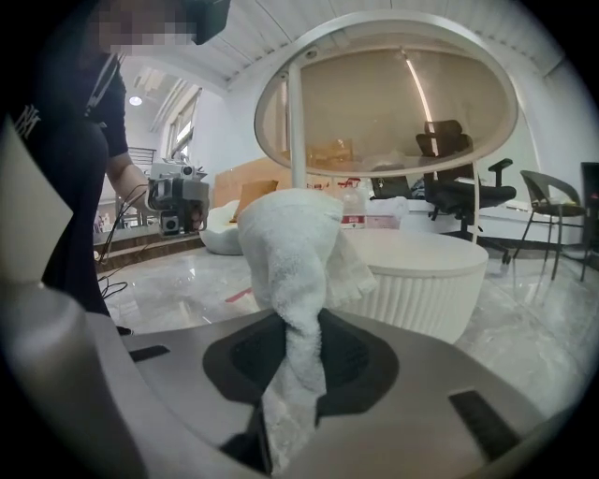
- What's the z-distance of the spot at pixel (236, 301) from the camera?
- 404 mm.
- I want to know how far the spot at pixel (213, 235) is from the camera.
- 918 mm.
- the depth at the spot at pixel (233, 254)?
- 963 mm.
